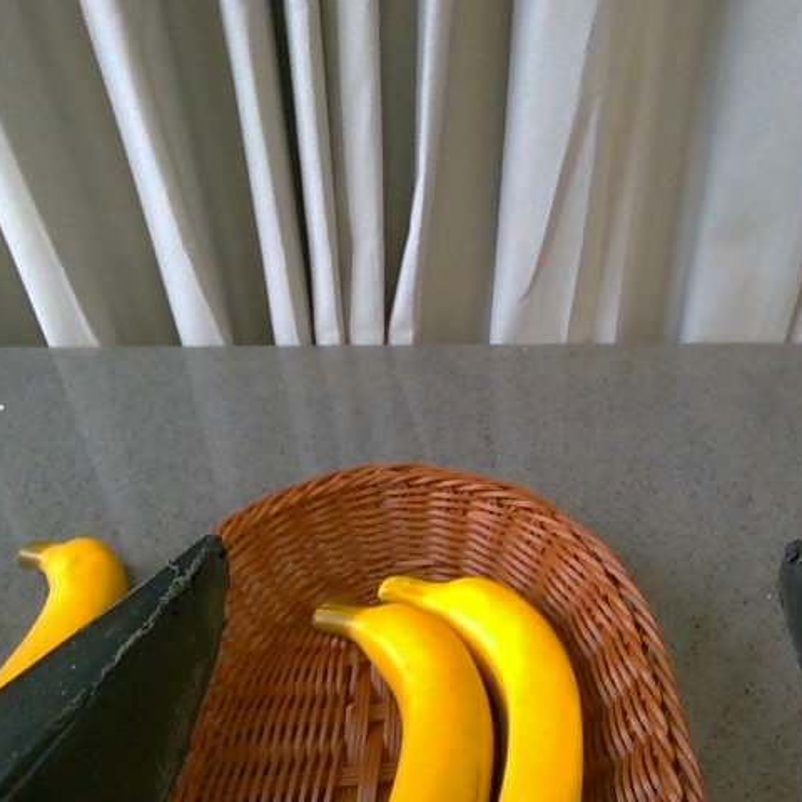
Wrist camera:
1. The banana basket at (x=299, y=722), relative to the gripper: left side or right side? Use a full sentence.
Horizontally, the banana basket is offset from the gripper to the left.
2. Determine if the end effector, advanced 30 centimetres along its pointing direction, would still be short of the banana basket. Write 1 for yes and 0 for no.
0
